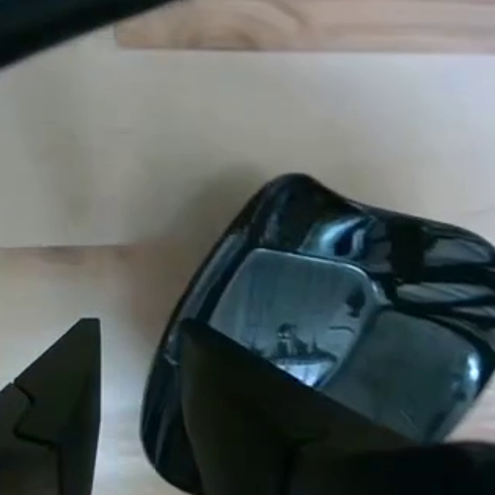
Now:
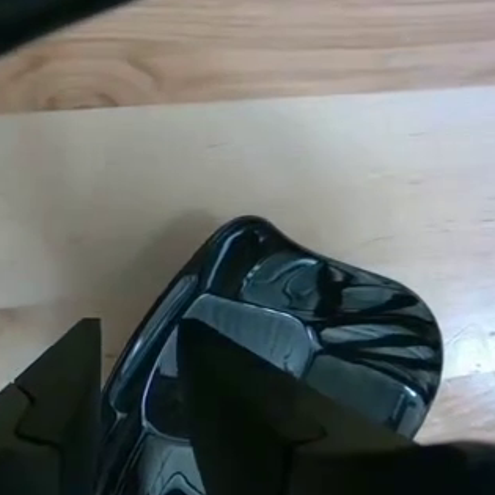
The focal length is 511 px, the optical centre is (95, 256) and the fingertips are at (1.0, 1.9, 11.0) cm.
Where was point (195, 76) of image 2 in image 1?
[336, 23]
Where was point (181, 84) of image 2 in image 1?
[321, 30]
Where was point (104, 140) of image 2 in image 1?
[236, 84]
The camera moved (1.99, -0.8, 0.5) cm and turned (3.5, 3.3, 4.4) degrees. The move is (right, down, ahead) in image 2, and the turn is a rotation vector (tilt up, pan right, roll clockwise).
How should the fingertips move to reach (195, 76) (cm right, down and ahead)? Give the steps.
Match in image 1: (336, 23)
Lens distortion: small
With the camera's turn undone = (336, 23) rotated by (-3.5, -3.3, -4.4) degrees = (279, 49)
Disparity in x = 279 − 195 = 84 px
Pixels from centre = 279 − 95 = 184 px
Depth = (focal length × move right − pixels from centre × move ahead) / disparity = (511 × 1.99 − 184 × 0.5) / 84 = (1016.89 − 92) / 84 = 924.89 / 84 = 11.0 cm
Right of the camera = (x − centre x) × depth / focal length = (195 − 95) × 11.0 / 511 = 2.2 cm
Down from the camera = (y − centre y) × depth / focal length = (76 − 256) × 11.0 / 511 = -3.9 cm
From the fingertips = (right, down, depth) − fingertips = (2.2, -3.9, 11.0) − (1.0, 1.9, 11.0) = (1.2, -5.8, 0.0) cm
Between the fingers? no
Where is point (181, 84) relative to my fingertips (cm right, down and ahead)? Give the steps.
Match in image 1: (321, 30)
Lens distortion: small
With the camera's turn undone = (321, 30) rotated by (-3.5, -3.3, -4.4) degrees = (266, 56)
Disparity in x = 266 − 181 = 85 px
Pixels from centre = 266 − 95 = 171 px
Depth = (focal length × move right − pixels from centre × move ahead) / disparity = (511 × 1.99 − 171 × 0.5) / 85 = (1016.89 − 85.5) / 85 = 931.39 / 85 = 11.0 cm
Right of the camera = (x − centre x) × depth / focal length = (181 − 95) × 11.0 / 511 = 1.9 cm
Down from the camera = (y − centre y) × depth / focal length = (84 − 256) × 11.0 / 511 = -3.7 cm
From the fingertips = (right, down, depth) − fingertips = (1.9, -3.7, 11.0) − (1.0, 1.9, 11.0) = (0.9, -5.6, 0.0) cm
Between the fingers? no
